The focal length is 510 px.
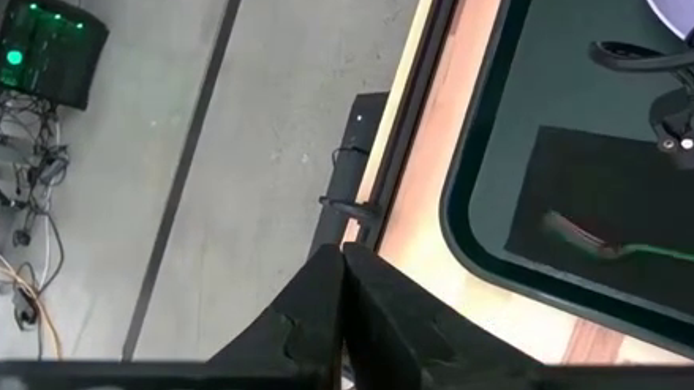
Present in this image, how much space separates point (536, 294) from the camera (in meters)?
0.445

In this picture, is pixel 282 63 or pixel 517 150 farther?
pixel 282 63

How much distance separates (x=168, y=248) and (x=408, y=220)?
166.5cm

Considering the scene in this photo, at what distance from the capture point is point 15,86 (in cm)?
222.4

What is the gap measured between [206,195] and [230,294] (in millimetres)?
396

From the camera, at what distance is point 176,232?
6.495ft

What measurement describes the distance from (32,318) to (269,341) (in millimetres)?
2955

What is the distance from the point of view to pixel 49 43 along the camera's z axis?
2266mm

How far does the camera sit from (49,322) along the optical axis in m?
2.381

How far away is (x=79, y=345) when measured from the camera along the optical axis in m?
2.234

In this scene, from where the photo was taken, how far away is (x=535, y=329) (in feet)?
1.504

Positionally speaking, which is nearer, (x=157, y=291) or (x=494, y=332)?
(x=494, y=332)

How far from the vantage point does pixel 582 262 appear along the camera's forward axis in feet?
1.450

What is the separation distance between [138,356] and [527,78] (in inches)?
77.44

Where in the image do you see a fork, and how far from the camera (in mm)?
(599, 247), 437 mm

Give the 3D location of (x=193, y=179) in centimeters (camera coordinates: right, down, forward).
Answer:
(-60.6, -6.2, 197.2)

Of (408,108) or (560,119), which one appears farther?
(408,108)

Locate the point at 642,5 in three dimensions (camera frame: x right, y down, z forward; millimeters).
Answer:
(248, -161, 449)
